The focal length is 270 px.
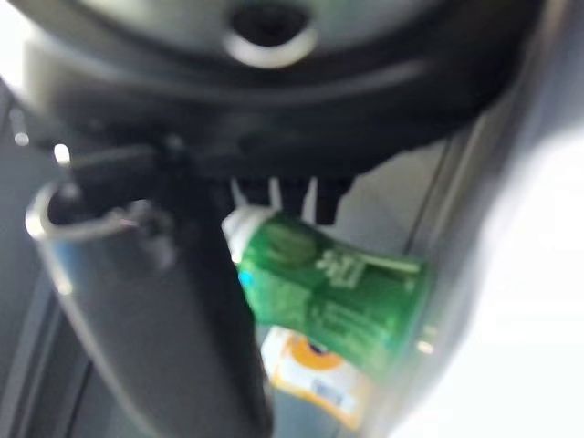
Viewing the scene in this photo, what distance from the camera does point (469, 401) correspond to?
70mm

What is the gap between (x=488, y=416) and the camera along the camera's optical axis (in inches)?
2.62

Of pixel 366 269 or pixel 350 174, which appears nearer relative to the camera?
pixel 350 174

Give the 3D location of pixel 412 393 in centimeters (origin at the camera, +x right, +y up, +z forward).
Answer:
(4.0, -5.4, 9.0)

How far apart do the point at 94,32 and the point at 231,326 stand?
69mm

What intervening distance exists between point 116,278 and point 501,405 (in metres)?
0.092

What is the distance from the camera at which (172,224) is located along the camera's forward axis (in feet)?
0.198

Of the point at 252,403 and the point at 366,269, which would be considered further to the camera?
the point at 366,269

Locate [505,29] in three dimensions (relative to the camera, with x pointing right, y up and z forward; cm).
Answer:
(3.5, 3.2, 4.4)

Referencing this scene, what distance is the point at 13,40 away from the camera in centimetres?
4.3

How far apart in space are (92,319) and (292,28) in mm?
73

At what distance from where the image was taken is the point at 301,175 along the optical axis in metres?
0.067

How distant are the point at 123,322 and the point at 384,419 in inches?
3.82

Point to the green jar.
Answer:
[332, 297]

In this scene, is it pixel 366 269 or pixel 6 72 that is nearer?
pixel 6 72

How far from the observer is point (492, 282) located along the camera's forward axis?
65 millimetres

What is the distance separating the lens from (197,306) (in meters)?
0.068

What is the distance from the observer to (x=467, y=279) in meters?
0.070
